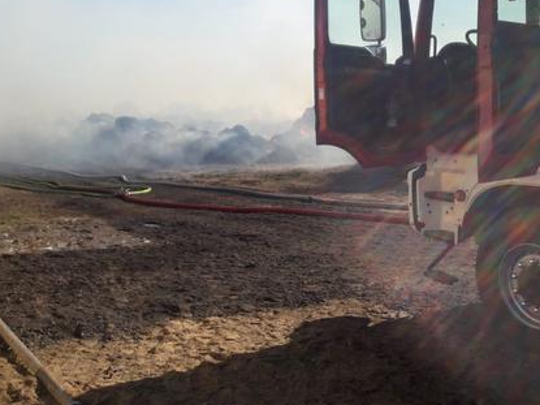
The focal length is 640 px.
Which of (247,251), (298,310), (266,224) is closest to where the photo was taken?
(298,310)

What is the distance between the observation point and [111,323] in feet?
19.0

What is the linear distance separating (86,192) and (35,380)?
40.4 feet

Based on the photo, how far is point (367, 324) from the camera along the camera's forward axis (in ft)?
17.8

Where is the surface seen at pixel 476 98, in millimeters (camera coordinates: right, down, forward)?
(1634, -821, 4956)

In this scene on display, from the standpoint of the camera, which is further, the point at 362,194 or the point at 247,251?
the point at 362,194

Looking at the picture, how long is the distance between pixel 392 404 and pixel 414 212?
2.14 metres

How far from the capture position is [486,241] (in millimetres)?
4969

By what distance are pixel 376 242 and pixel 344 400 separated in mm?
5124

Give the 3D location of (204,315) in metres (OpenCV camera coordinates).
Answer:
(-0.59, 1.02, 5.92)

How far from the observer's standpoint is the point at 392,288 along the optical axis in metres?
6.55

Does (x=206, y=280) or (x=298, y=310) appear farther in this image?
(x=206, y=280)

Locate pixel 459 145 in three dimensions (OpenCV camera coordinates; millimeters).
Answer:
(1583, -477, 5254)

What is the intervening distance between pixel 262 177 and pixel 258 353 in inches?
679

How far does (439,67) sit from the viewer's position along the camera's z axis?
5614 mm

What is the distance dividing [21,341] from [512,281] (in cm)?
386

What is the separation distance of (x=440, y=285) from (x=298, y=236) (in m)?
3.51

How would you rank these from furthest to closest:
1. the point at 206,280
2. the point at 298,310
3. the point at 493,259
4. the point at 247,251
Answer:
the point at 247,251
the point at 206,280
the point at 298,310
the point at 493,259

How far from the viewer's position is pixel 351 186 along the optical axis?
1855 centimetres

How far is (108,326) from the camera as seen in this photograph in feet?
18.8

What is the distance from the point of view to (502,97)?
4.44m

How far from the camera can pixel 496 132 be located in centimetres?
443

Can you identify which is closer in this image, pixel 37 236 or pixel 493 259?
pixel 493 259
